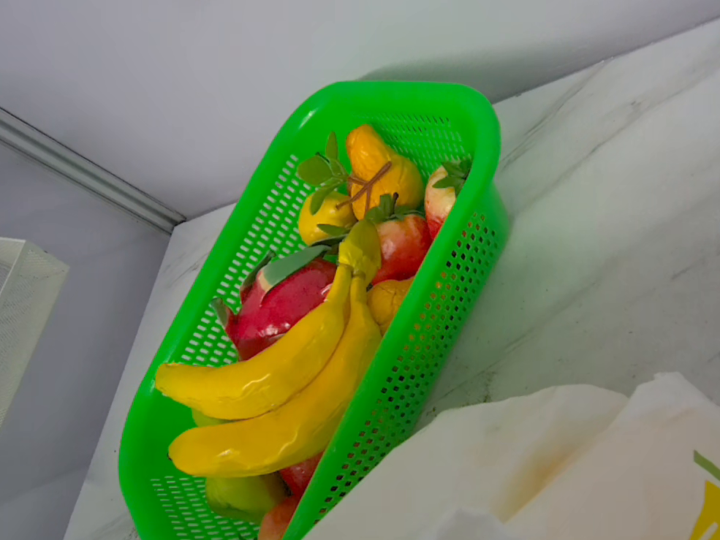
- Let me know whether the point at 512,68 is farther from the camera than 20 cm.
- Yes
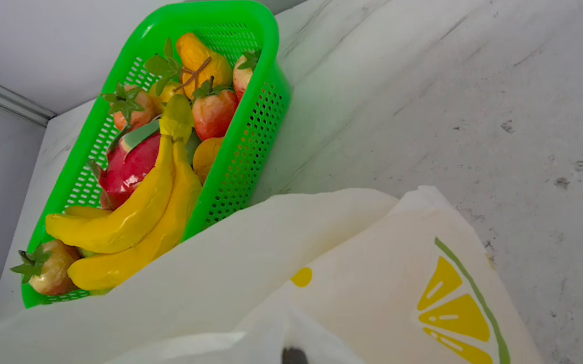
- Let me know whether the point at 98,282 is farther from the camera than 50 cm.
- No
